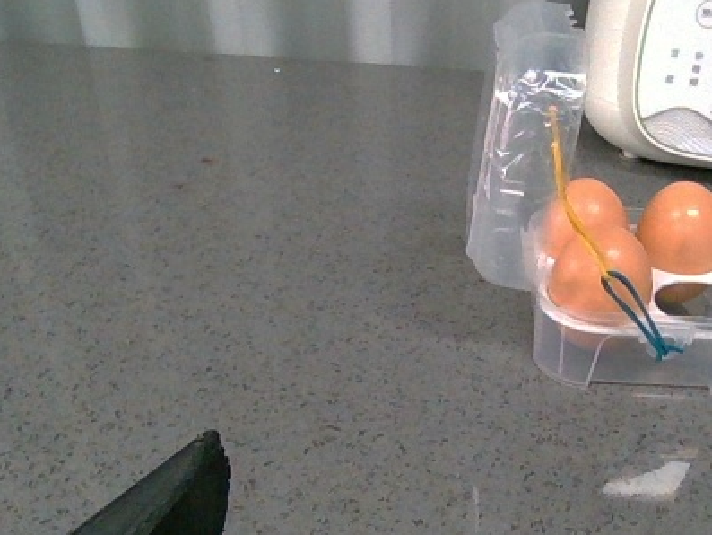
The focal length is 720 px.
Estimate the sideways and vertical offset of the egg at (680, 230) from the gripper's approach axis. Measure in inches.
Right 3.7 in, down 2.4 in
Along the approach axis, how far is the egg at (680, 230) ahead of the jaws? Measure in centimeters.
21.8 cm
